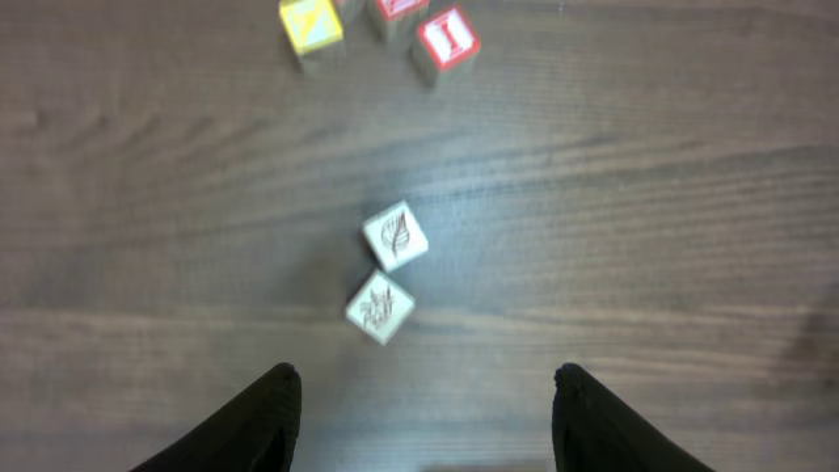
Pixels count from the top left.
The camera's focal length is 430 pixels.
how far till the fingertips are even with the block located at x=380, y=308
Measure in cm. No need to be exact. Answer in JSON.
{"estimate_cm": 13}
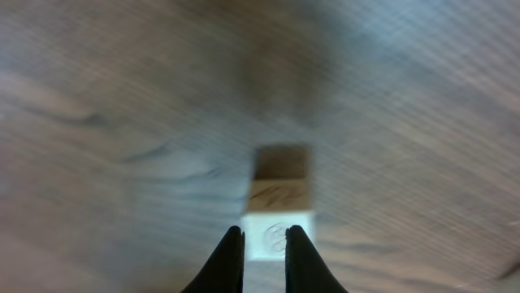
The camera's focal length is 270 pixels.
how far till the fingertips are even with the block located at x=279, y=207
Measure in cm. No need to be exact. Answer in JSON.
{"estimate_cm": 3}
